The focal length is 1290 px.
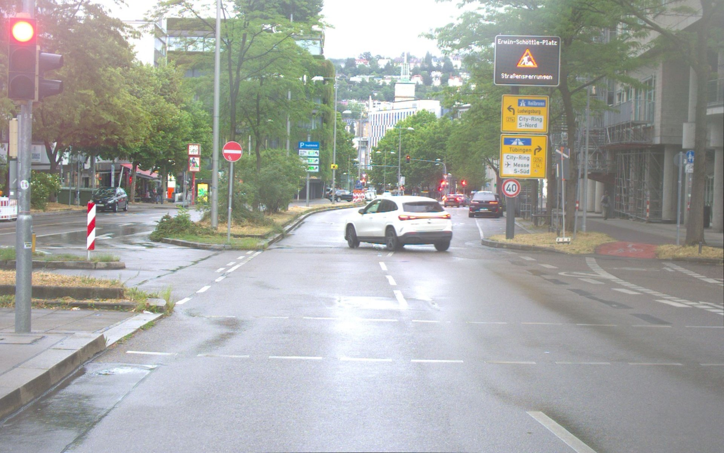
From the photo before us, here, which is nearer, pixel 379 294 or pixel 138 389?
pixel 138 389

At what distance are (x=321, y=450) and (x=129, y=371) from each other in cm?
356

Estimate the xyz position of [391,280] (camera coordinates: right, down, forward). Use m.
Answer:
(0.62, 1.11, 24.76)

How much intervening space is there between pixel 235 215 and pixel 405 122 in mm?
9409

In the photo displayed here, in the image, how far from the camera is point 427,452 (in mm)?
8013

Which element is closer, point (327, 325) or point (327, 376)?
point (327, 376)

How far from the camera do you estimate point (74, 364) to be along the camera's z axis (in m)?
10.8

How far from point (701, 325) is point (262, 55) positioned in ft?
115

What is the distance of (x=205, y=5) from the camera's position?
4703cm

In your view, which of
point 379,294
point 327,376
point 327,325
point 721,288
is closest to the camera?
point 327,376

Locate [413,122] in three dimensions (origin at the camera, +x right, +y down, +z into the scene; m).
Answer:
(1.74, -3.19, 41.99)

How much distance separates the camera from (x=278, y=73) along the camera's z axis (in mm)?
57574

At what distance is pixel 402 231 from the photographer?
3752cm

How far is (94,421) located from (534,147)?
3382 cm

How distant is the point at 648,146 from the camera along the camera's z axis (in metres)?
73.4

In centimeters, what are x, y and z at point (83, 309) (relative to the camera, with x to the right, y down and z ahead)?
(-354, 112, 1657)

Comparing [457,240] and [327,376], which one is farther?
[457,240]

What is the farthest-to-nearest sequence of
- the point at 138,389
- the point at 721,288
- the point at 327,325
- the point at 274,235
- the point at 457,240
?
the point at 274,235, the point at 457,240, the point at 721,288, the point at 327,325, the point at 138,389

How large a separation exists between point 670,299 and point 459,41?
2355cm

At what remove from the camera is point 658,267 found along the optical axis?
104ft

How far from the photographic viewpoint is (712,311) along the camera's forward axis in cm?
1918

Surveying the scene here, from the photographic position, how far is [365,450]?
26.6 ft

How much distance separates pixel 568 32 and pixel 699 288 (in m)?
17.1
